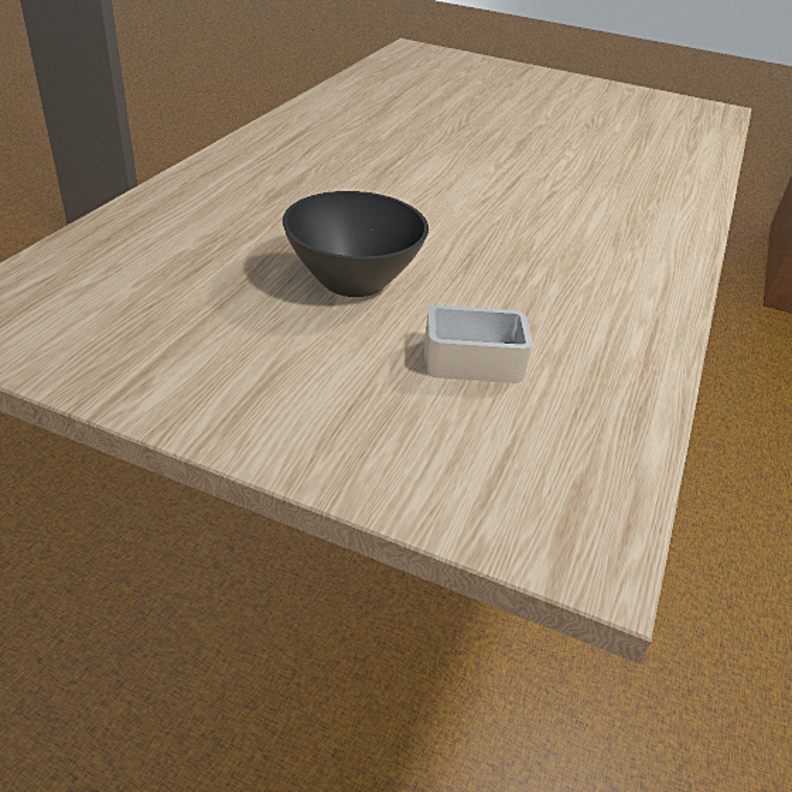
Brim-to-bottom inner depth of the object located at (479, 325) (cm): 3.3
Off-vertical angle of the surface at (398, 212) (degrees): 21
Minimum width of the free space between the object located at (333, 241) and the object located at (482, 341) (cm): 5.9
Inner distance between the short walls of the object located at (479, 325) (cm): 8.0
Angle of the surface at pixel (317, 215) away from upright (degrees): 26
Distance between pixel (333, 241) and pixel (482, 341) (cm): 21.3
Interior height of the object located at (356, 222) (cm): 6.2
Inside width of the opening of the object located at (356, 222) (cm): 13.8
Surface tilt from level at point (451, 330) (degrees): 90
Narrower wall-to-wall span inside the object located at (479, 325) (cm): 5.0
